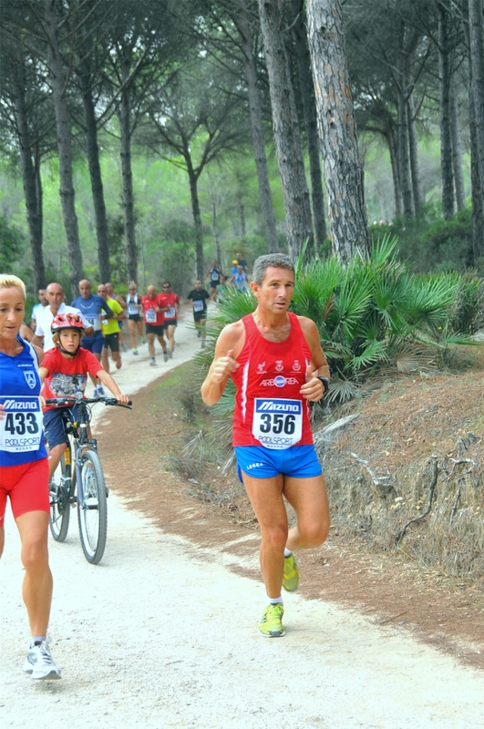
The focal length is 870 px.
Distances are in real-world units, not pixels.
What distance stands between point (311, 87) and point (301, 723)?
24.1 metres

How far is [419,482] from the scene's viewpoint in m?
6.34

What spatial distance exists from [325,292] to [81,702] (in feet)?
19.3

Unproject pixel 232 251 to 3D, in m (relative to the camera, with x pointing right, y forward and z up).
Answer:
(-0.54, 52.03, 6.78)

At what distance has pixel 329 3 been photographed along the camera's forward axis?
1077cm

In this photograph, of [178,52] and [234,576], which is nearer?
[234,576]

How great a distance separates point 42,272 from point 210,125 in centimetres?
1165

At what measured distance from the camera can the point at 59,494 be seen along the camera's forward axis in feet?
23.9

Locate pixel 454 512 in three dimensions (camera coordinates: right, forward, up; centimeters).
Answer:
(141, 579, -98)

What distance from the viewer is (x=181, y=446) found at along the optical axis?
1164 centimetres

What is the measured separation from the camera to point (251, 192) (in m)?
54.7

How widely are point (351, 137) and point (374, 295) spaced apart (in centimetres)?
272

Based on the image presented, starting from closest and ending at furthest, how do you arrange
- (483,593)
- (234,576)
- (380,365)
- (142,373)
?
1. (483,593)
2. (234,576)
3. (380,365)
4. (142,373)

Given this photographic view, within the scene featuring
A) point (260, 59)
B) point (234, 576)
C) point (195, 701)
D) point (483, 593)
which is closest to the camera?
point (195, 701)

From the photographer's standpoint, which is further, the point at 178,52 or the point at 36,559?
the point at 178,52

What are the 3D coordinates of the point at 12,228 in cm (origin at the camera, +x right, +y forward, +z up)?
(-896, 3397, 531)

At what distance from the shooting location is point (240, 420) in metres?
4.75

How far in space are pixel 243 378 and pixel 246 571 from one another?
7.14ft

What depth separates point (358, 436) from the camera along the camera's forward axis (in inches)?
304

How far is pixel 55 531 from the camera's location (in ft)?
24.9

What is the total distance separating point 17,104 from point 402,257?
14.3m

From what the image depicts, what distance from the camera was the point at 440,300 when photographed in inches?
372

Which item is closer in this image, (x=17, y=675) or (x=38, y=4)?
(x=17, y=675)
